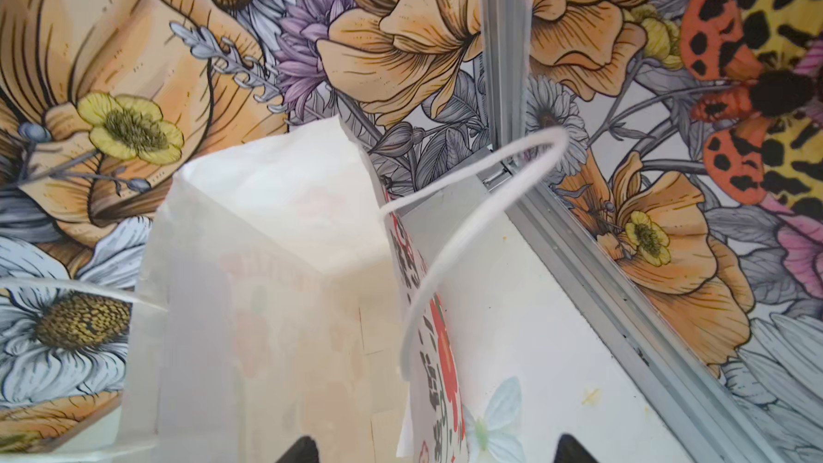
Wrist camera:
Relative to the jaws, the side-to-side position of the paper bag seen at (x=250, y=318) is one hundred thirty millimetres left.
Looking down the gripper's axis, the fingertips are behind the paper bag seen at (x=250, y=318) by one hundred twenty-six millimetres.
